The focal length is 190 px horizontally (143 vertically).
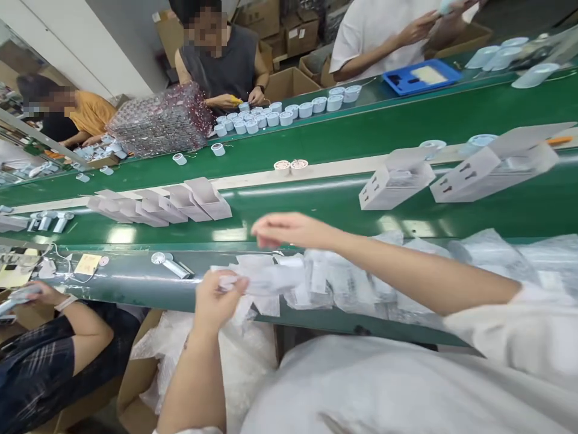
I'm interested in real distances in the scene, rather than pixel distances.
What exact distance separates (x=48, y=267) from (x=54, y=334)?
18.04 inches

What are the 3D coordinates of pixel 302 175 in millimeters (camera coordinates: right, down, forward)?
(42, -199, 756)

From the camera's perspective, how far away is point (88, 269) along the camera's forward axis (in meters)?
0.583

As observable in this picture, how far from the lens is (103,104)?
0.898 metres

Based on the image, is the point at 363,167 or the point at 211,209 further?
the point at 363,167

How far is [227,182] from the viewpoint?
2.379ft

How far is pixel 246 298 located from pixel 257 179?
1.747 ft

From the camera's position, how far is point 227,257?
601 mm

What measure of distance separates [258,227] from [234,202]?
425 millimetres

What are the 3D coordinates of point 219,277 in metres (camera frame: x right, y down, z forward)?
(-0.107, 0.131, 0.291)

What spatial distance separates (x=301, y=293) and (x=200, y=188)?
1.552ft

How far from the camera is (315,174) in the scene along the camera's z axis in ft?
2.472

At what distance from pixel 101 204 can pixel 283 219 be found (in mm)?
733

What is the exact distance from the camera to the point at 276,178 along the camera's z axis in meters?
0.751

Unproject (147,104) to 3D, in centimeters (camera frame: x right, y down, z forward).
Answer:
(-65.3, -73.2, 75.2)

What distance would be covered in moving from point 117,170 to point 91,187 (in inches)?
14.82

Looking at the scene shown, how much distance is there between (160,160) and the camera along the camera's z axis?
3.016 ft

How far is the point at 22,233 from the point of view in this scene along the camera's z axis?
68.8cm

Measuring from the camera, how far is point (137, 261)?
0.621 metres
